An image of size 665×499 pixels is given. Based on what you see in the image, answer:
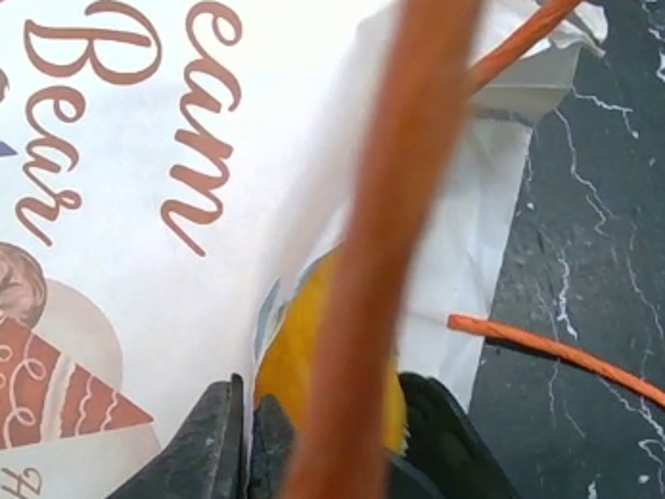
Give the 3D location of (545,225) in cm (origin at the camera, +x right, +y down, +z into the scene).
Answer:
(7.5, -0.8, 30.3)

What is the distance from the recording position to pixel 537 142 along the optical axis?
311 millimetres

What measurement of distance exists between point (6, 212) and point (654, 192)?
0.228m

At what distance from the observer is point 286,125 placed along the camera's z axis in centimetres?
29.0

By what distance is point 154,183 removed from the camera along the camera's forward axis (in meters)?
0.281

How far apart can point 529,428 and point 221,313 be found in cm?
11.2

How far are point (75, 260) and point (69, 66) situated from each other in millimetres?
70

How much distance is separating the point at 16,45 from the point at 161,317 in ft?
0.364

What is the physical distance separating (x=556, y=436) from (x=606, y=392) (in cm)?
2.3

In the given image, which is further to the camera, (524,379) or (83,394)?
(524,379)

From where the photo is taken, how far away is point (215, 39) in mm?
295

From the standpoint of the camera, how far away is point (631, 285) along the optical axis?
300 millimetres

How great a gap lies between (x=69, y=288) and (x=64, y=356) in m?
0.023

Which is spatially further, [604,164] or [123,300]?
[604,164]

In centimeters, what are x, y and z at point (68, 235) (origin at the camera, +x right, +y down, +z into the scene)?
(-8.9, -0.5, 27.3)

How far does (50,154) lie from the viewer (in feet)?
0.916

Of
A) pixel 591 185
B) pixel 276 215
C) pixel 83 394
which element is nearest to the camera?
pixel 83 394

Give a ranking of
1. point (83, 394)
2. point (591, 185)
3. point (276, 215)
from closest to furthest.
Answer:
point (83, 394) → point (276, 215) → point (591, 185)

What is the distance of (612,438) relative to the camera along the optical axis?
11.28 inches

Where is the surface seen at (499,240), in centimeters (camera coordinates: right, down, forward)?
(5.8, -0.3, 30.1)

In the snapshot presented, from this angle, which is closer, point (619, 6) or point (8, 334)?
point (8, 334)

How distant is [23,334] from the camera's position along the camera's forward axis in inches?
10.31

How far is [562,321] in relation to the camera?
11.63 inches
